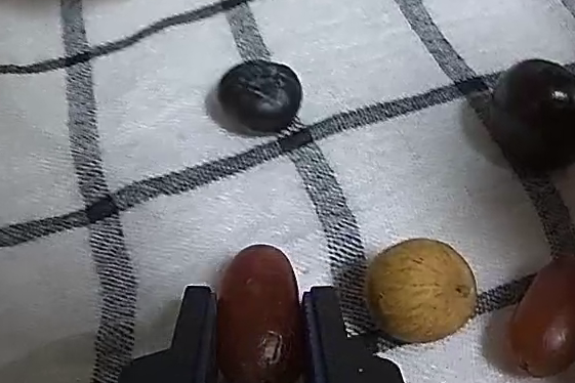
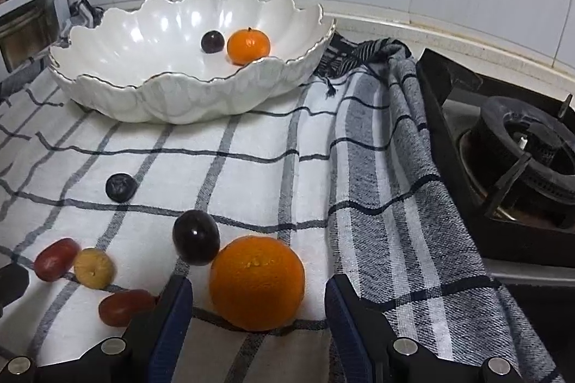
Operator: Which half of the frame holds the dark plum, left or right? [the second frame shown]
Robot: left
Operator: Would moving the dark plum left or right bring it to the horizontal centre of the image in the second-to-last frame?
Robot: left
